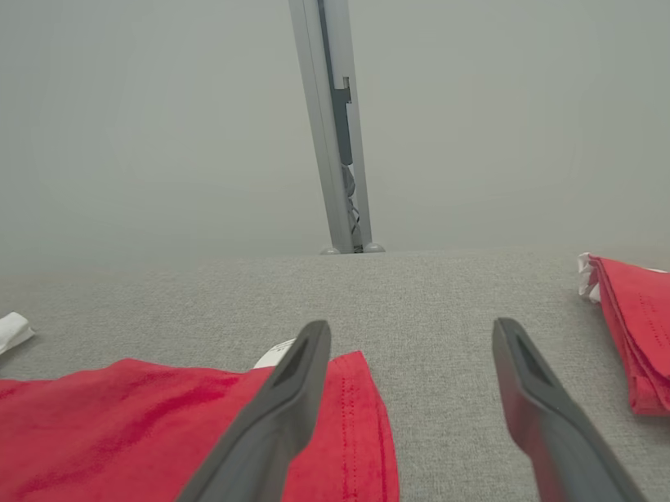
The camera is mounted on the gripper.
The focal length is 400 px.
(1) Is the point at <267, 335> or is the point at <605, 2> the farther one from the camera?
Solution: the point at <605, 2>
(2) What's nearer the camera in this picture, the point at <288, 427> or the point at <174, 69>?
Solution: the point at <288, 427>
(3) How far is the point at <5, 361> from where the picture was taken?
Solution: approx. 11.8 inches
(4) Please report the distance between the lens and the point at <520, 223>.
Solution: approx. 25.2 inches
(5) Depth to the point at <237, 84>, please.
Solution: approx. 24.9 inches
